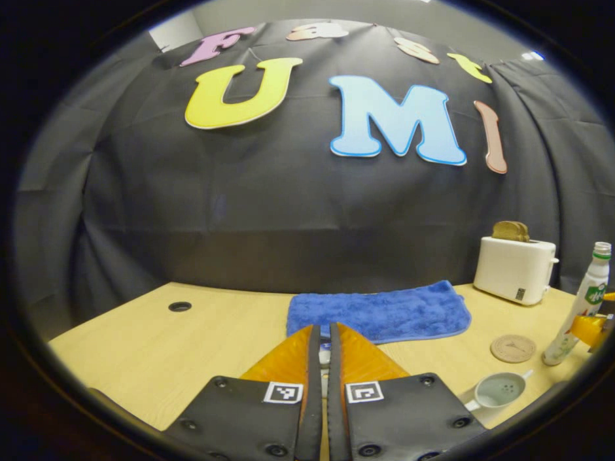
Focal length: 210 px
Of pixel (465, 218) and the blue towel @ (379, 312), the more remote from the camera is pixel (465, 218).
By my estimate, pixel (389, 257) is 52.6 centimeters from the camera.
The depth of pixel (477, 188) is 48.4 centimeters.
A straight line from the blue towel @ (379, 312) to pixel (465, 218) would be 41.7 centimeters long.
The range from the camera to pixel (421, 152) is 47.9 centimeters.
The distance between the camera and pixel (332, 283) comes out to 54.3 centimeters.
